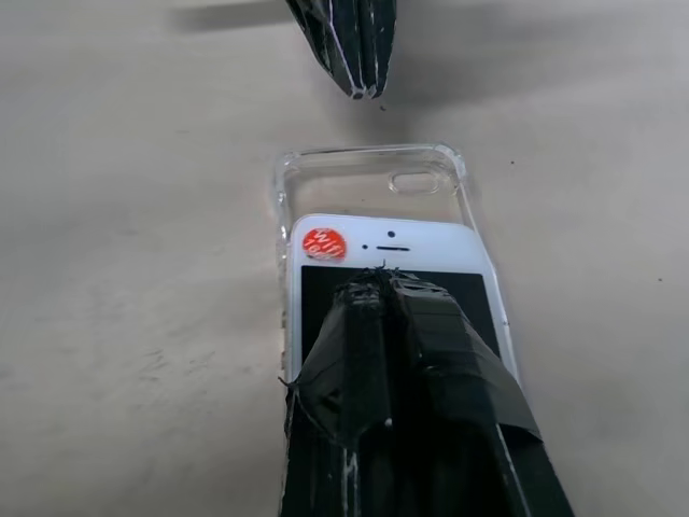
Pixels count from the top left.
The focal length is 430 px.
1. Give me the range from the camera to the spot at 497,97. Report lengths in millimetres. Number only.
150
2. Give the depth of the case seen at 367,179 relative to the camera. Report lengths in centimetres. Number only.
13.3
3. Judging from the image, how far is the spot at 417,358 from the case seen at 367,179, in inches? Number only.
3.2
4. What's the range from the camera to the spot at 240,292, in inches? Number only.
4.4
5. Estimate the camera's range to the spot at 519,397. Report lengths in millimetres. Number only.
61
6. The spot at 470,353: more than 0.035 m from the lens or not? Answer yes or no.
Yes.
